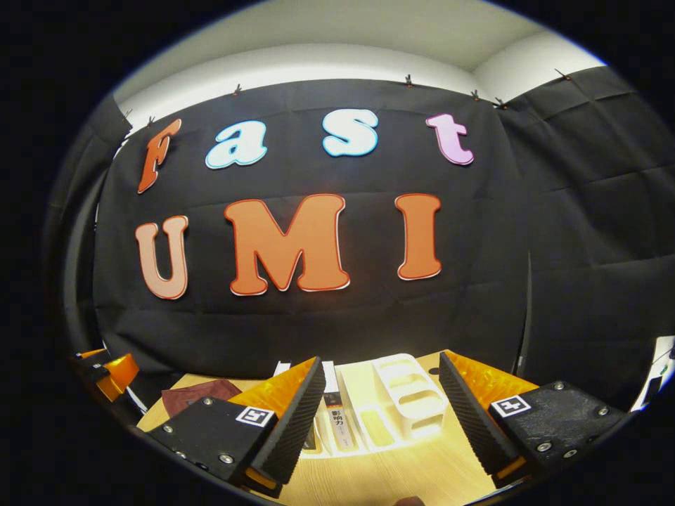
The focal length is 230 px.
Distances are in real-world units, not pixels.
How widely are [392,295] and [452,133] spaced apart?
77.0 cm

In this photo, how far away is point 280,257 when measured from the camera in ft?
2.044

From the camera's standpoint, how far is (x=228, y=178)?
0.606m

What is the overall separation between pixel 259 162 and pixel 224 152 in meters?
0.151

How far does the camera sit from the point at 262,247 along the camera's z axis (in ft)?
2.017

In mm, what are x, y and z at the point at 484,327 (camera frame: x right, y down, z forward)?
(597, 356, 741)

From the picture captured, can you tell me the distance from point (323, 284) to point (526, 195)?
3.183 ft

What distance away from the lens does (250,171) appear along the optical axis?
61.2 centimetres

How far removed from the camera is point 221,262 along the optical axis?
2.006 feet

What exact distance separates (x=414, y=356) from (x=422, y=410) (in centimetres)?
46.0

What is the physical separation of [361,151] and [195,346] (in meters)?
0.947

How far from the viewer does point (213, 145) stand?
610 millimetres

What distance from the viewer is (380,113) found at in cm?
66.4

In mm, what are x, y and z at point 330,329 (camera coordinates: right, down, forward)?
(-26, 269, 667)

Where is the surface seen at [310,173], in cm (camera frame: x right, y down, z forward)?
(-8.7, -26.8, 63.0)

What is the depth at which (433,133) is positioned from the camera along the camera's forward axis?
70.1 cm

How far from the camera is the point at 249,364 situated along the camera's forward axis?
26.33 inches

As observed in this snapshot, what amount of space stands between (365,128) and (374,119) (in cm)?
6.3
